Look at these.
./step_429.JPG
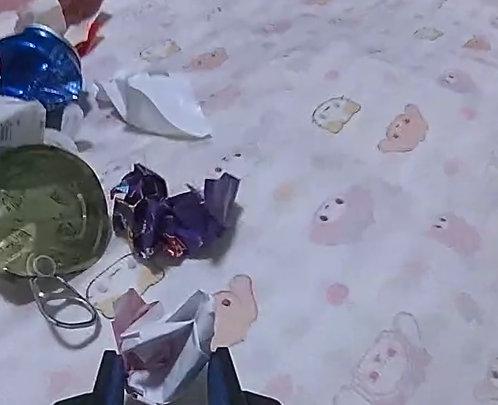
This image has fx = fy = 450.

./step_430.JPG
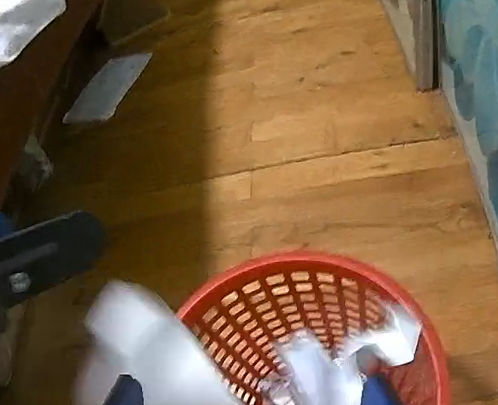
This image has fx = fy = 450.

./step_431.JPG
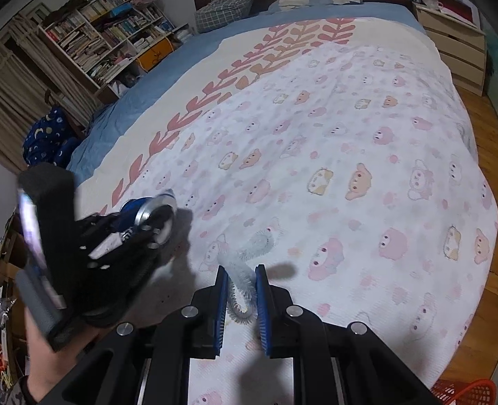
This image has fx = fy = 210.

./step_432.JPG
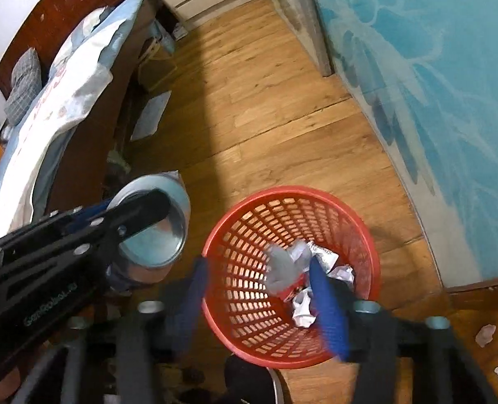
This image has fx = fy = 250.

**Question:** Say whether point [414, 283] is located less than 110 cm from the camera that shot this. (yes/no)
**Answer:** yes

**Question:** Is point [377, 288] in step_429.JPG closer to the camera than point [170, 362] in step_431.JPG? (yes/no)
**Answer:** no

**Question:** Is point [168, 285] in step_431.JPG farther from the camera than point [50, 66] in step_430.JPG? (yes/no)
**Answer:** no

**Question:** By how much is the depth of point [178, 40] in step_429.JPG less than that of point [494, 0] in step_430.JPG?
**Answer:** 14.3 cm

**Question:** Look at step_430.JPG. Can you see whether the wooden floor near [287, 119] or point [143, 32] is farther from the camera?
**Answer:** point [143, 32]

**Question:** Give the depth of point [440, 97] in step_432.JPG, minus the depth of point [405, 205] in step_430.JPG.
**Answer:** -49.2 cm

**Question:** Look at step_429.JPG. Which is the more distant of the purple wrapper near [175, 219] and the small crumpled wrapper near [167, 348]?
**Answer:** the purple wrapper

